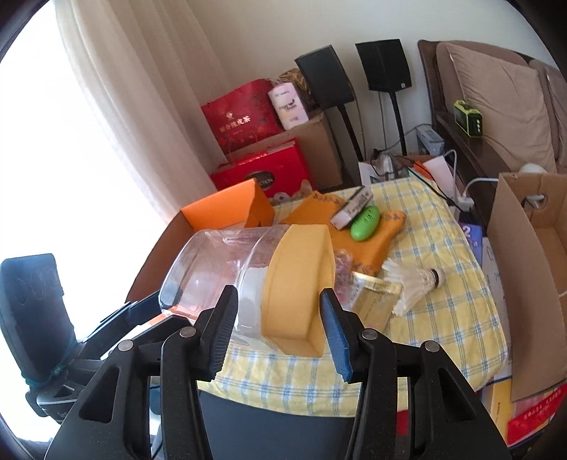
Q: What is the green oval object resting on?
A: It is resting on an orange-brown item on the table.
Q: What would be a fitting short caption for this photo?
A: Gripper holding a clear container over a cluttered table
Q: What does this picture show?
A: A black robotic gripper is in front of a clear container with a tan end, above a table with a checked cloth and assorted items, with boxes and a sofa behind.
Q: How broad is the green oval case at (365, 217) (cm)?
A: 3.6 cm
